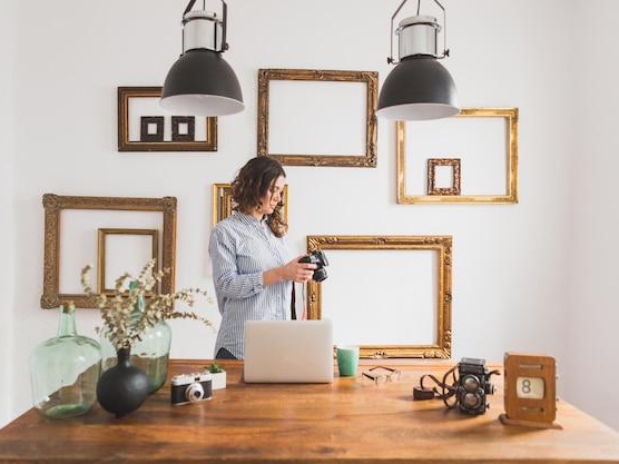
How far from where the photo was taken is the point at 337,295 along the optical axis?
328 centimetres

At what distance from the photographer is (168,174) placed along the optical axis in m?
3.20

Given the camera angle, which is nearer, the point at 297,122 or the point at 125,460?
the point at 125,460

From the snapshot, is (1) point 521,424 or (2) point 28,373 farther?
(2) point 28,373

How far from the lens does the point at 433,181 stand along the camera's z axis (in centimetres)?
329

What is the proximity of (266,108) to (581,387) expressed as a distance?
2.52 meters

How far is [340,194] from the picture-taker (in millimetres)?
3266

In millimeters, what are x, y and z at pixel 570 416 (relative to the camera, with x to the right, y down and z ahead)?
(748, 530, 1570)

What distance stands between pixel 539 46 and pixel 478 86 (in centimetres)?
46

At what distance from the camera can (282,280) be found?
94.4 inches

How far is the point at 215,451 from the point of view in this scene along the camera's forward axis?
127 cm

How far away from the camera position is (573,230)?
3.34 m

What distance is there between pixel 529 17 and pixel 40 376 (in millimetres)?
3281

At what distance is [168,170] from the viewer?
3.20 m

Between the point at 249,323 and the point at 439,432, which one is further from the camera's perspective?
the point at 249,323

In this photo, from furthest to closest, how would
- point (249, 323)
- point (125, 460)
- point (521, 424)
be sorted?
1. point (249, 323)
2. point (521, 424)
3. point (125, 460)

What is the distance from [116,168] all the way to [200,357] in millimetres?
1227

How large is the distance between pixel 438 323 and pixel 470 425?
6.08 ft

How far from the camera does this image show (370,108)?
3264 mm

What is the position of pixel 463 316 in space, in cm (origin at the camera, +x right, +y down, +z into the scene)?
(94, 52, 333)

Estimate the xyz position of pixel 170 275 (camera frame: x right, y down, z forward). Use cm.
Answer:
(-82, 26, 318)

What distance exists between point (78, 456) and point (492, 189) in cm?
277

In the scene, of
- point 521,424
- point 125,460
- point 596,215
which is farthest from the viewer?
point 596,215
